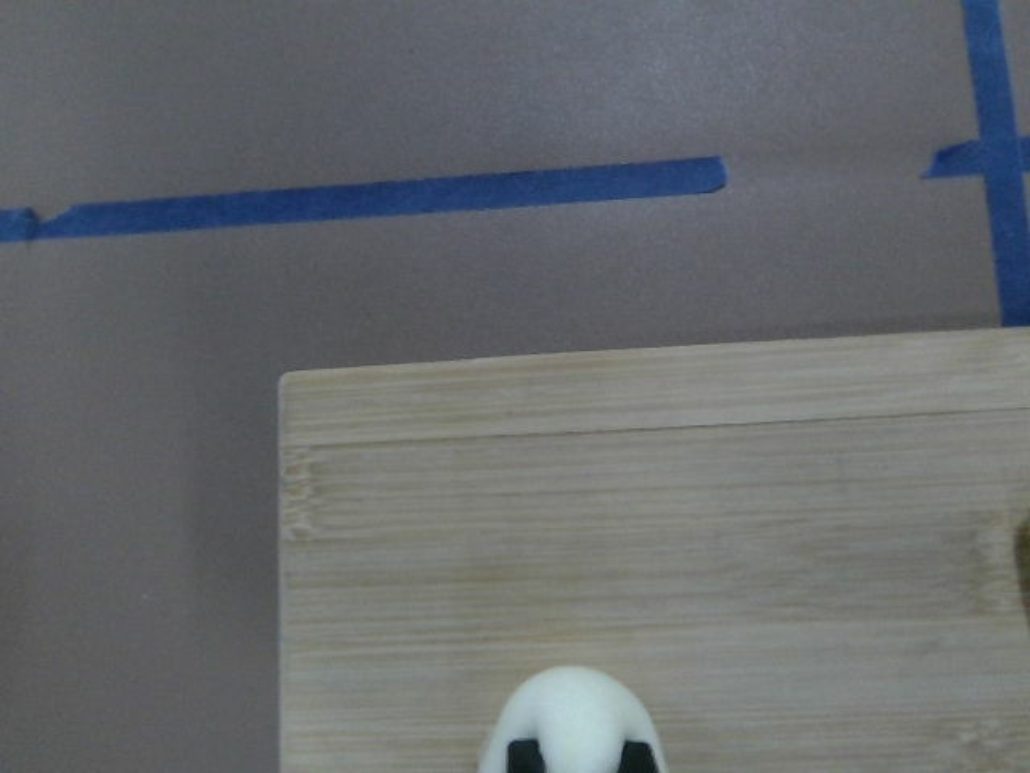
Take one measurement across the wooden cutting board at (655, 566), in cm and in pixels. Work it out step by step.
True size ~ 8.5 cm
Edges: (655, 350), (655, 717)
Apparent size = 717 - 350 = 367 px
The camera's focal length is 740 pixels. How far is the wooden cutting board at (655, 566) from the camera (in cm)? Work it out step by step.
Distance = focal length * true size / apparent size = 740 * 8.5 / 367 = 17.1 cm
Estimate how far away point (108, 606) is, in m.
0.199
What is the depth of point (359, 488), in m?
0.183
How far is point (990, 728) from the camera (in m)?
0.164
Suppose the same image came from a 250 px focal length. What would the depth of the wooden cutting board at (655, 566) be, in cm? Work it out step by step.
Distance = focal length * true size / apparent size = 250 * 8.5 / 367 = 5.8 cm
